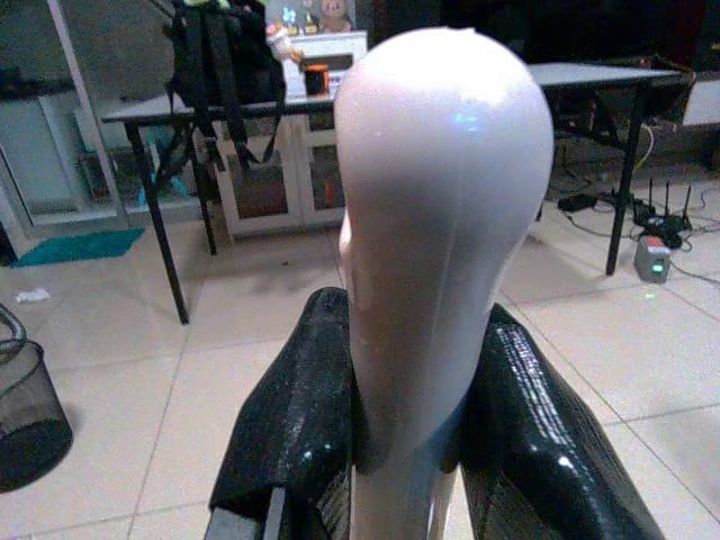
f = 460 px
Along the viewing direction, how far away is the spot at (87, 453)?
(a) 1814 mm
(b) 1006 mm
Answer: b
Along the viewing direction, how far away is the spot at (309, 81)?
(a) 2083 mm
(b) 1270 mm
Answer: b
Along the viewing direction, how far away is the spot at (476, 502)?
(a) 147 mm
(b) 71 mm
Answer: b
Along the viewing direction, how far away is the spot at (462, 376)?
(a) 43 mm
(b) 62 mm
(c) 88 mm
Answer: b
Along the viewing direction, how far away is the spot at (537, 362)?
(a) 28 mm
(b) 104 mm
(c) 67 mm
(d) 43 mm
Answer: c
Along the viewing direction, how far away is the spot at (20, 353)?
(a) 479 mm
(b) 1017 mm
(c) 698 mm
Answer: b
